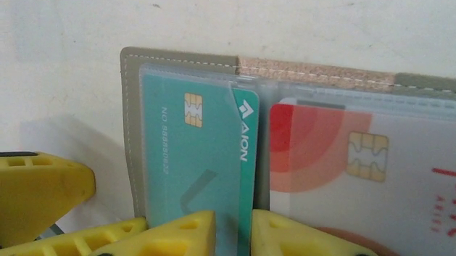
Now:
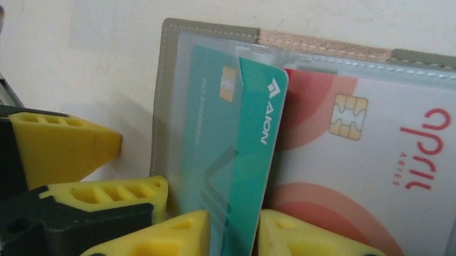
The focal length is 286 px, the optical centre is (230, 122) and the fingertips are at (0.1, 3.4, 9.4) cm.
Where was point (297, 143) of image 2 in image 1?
[311, 185]
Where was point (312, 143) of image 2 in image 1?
[328, 185]
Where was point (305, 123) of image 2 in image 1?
[317, 163]
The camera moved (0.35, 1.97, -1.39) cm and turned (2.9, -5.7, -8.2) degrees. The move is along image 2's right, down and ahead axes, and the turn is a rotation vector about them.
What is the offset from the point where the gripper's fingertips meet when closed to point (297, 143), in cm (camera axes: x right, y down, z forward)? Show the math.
In image 1: (311, 185)
Lens distortion: small
With the camera's turn undone = (311, 185) rotated by (-2.9, 5.7, 8.2) degrees = (333, 216)
Shift in y = 216 - 143 = 73 px
Pixels from centre = 216 - 122 = 94 px
Depth = (focal length * move down - pixels from centre * move ahead) / shift = (286 * 1.97 - 94 * (-1.39)) / 73 = (563.42 - (-130.66)) / 73 = 694.08 / 73 = 9.5 cm
Right of the camera = (x - centre x) * depth / focal length = (297 - 230) * 9.5 / 286 = 2.2 cm
Down from the camera = (y - centre y) * depth / focal length = (143 - 122) * 9.5 / 286 = 0.7 cm
From the fingertips = (right, down, depth) - fingertips = (2.2, 0.7, 9.5) - (0.1, 3.4, 9.4) = (2.1, -2.7, 0.1) cm
Is that point where the fingertips would close? no
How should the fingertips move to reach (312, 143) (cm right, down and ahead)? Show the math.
In image 1: (328, 185)
Lens distortion: small
With the camera's turn undone = (328, 185) rotated by (-2.9, 5.7, 8.2) degrees = (351, 219)
Shift in y = 219 - 143 = 76 px
Pixels from centre = 219 - 122 = 97 px
Depth = (focal length * move down - pixels from centre * move ahead) / shift = (286 * 1.97 - 97 * (-1.39)) / 76 = (563.42 - (-134.83)) / 76 = 698.25 / 76 = 9.2 cm
Right of the camera = (x - centre x) * depth / focal length = (312 - 230) * 9.2 / 286 = 2.6 cm
Down from the camera = (y - centre y) * depth / focal length = (143 - 122) * 9.2 / 286 = 0.7 cm
From the fingertips = (right, down, depth) - fingertips = (2.6, 0.7, 9.2) - (0.1, 3.4, 9.4) = (2.5, -2.7, -0.2) cm
Is that point where the fingertips would close? no
